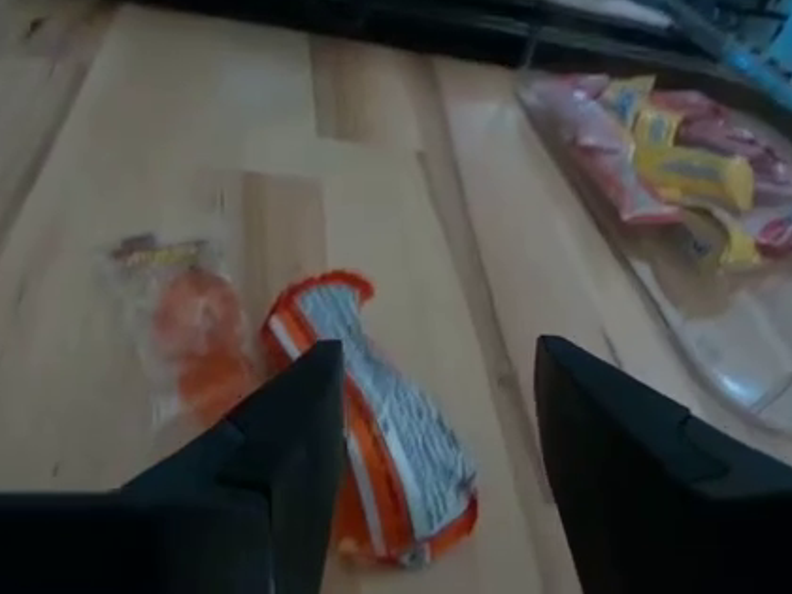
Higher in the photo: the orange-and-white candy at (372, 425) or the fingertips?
The fingertips

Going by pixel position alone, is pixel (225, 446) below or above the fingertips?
Below

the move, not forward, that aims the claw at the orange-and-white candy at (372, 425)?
Left 0.4 in; down 1.0 in

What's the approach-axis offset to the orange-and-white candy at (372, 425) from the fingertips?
0.6 in

